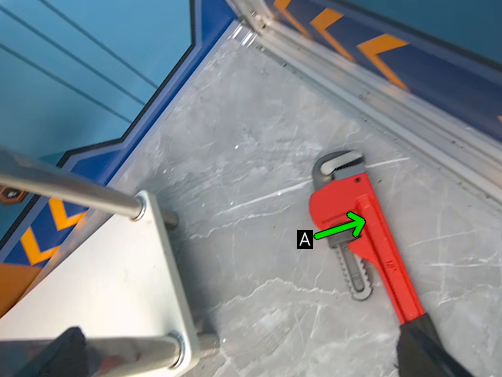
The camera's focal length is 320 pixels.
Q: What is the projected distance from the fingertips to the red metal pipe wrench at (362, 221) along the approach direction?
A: 18.6cm
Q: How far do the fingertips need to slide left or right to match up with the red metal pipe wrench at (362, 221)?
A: right 11.3cm
